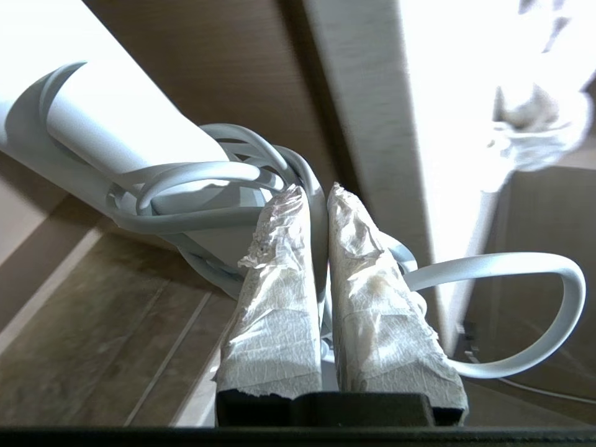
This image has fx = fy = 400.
<question>How far is it from the spot at pixel 515,133 over to the spot at pixel 128,293? In mm, please. Use a full sentence.</question>
<answer>The 3D distance between the spot at pixel 515,133 and the spot at pixel 128,293 comes to 544 mm.</answer>
<question>what is distance of the spot at pixel 97,318 to the camera
In mm, please. Use a full sentence.</question>
<answer>From where the picture was taken, the spot at pixel 97,318 is about 583 mm away.</answer>
<question>Quick one: depth of the spot at pixel 56,213? In mm, please. Use a full sentence.</question>
<answer>Looking through the camera, the spot at pixel 56,213 is about 580 mm away.</answer>
<question>Find the distance between the spot at pixel 136,401 and the camera. In mm, please. Use a full sentence.</question>
<answer>The spot at pixel 136,401 has a depth from the camera of 495 mm.</answer>
<question>Which is the more distant of the spot at pixel 515,133 and the spot at pixel 173,401? Use a full sentence.</question>
<answer>Out of the spot at pixel 515,133 and the spot at pixel 173,401, the one further from the camera is the spot at pixel 173,401.</answer>
<question>Estimate the camera's range to the spot at pixel 128,293. In mm, please. Use a full sentence.</question>
<answer>The z-distance from the camera to the spot at pixel 128,293 is 597 mm.</answer>
